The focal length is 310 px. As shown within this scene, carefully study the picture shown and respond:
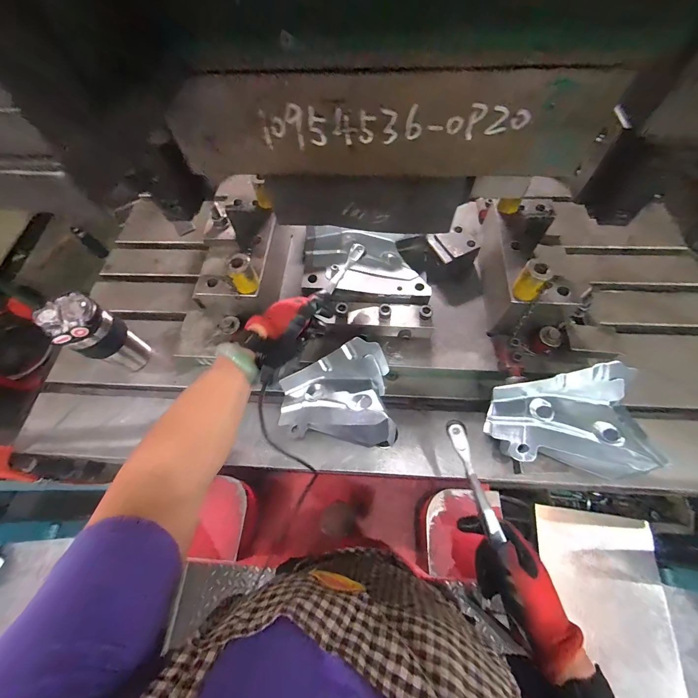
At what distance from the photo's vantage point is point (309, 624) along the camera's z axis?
0.678 ft

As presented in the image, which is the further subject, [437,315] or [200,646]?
[437,315]

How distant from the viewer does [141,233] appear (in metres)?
0.766

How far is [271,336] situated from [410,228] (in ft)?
0.773

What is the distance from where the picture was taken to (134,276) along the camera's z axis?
28.96 inches

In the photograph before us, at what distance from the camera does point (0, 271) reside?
5.447ft

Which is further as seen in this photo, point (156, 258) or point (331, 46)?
point (156, 258)

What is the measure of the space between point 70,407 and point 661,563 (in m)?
1.244

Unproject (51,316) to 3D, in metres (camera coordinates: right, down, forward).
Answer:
(-0.454, -0.049, 0.479)

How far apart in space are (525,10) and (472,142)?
0.258 ft

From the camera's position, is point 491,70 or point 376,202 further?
point 376,202

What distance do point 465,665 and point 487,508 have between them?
7.66 inches

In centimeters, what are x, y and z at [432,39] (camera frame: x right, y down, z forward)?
(5.9, -22.1, 22.4)

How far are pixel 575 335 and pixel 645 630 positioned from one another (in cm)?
59.6

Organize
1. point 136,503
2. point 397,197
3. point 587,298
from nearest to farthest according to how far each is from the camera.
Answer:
point 136,503 → point 397,197 → point 587,298

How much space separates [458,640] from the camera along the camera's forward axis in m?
0.228

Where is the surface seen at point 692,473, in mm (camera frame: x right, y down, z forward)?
(585, 212, 535)

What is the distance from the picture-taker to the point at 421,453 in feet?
1.819

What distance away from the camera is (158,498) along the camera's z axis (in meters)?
0.287

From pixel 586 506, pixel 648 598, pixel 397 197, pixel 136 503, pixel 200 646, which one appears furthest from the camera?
pixel 586 506

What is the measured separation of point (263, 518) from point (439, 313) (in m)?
0.501

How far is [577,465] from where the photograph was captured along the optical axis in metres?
0.493

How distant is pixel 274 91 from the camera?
0.246 meters
